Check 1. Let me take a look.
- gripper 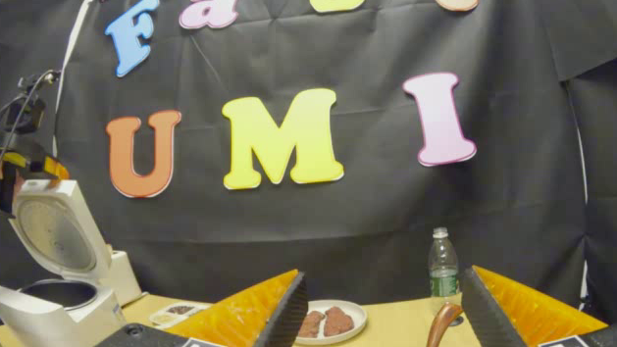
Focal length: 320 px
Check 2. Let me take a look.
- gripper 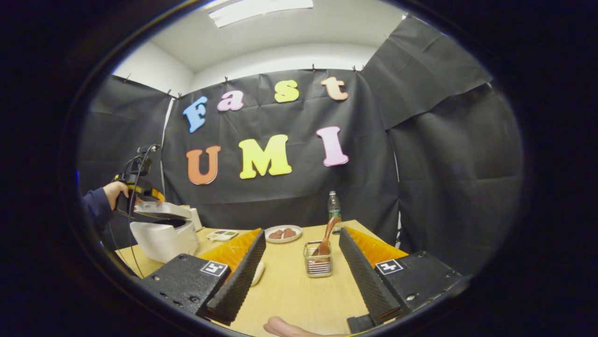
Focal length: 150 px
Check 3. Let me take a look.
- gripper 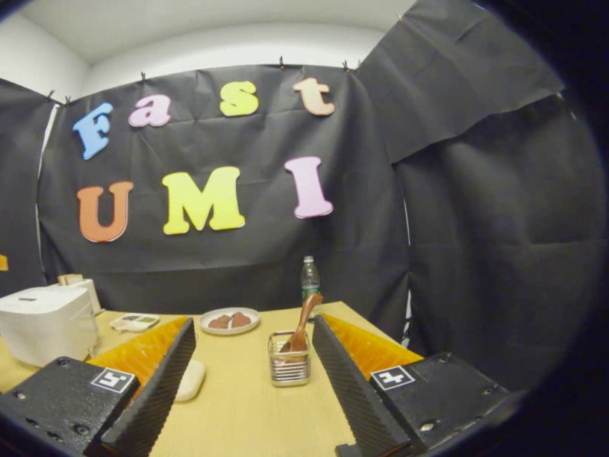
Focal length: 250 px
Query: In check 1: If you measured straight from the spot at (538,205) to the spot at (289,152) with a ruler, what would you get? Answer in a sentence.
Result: From the spot at (538,205) to the spot at (289,152) it is 74.9 cm.
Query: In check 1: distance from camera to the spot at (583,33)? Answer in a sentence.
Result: The spot at (583,33) is at a depth of 56.6 cm.
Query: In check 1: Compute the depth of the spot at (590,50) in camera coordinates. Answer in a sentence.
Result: Along the camera's viewing axis, the spot at (590,50) is 55.6 cm out.
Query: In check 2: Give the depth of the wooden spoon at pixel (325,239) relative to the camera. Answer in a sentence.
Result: From where the picture was taken, the wooden spoon at pixel (325,239) is about 41.6 cm away.
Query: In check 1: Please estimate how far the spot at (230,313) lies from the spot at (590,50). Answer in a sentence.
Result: In the real scene, the spot at (230,313) and the spot at (590,50) are separated by 102.5 cm, point to point.
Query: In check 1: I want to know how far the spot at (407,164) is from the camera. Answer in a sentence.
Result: From where the picture was taken, the spot at (407,164) is about 82.5 cm away.
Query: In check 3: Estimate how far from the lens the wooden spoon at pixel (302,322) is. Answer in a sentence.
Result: The wooden spoon at pixel (302,322) appears at a camera distance of 47.3 cm.
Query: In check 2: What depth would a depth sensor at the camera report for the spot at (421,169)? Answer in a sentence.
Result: The range from the camera to the spot at (421,169) is 67.8 cm.
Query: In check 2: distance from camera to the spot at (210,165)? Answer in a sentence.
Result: The distance between the lens and the spot at (210,165) is 94.2 cm.
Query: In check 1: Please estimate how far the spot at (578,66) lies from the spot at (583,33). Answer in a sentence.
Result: A straight line from the spot at (578,66) to the spot at (583,33) would be 11.9 cm long.
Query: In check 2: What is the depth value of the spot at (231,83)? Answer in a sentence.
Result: The spot at (231,83) has a depth from the camera of 103.5 cm.
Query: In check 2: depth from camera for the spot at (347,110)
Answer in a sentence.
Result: The depth of the spot at (347,110) is 100.1 cm.
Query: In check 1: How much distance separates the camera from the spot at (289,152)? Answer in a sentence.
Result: Along the camera's viewing axis, the spot at (289,152) is 90.5 cm out.
